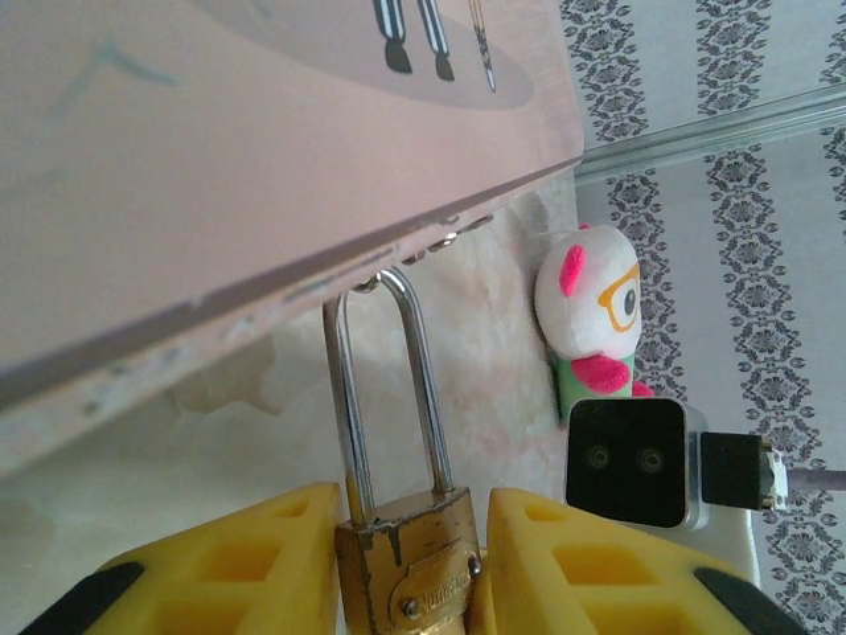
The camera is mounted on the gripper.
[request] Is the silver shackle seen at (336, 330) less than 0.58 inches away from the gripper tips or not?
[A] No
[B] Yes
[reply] A
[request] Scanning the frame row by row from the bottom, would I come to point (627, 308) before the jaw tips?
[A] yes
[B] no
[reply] B
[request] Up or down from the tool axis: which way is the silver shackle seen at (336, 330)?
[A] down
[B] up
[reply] B
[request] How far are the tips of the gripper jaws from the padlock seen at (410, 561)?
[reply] 1.0 centimetres
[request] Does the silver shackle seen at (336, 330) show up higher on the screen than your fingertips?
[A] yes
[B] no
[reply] A
